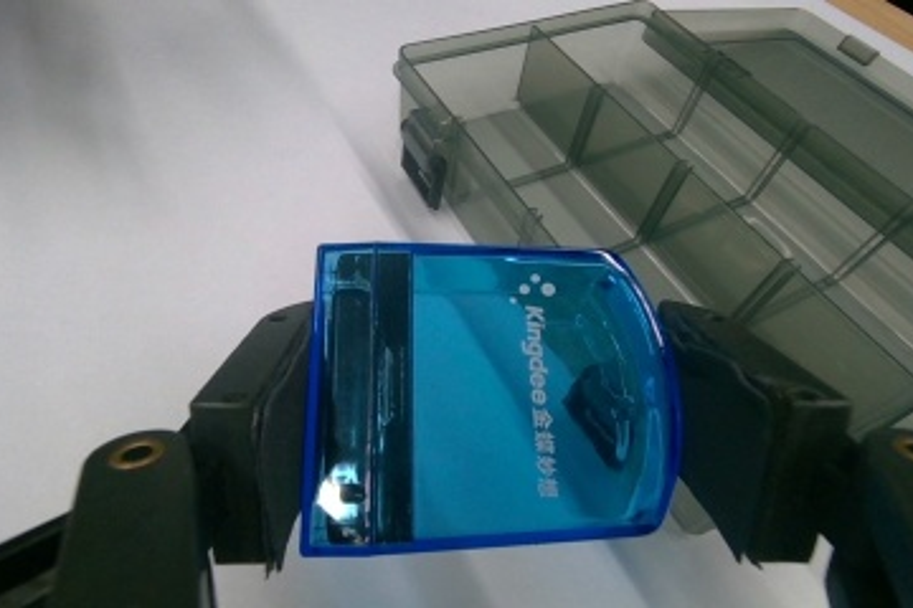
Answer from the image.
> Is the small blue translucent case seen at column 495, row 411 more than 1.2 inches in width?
Yes.
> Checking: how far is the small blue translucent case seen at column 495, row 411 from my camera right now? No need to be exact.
Around 3 inches.
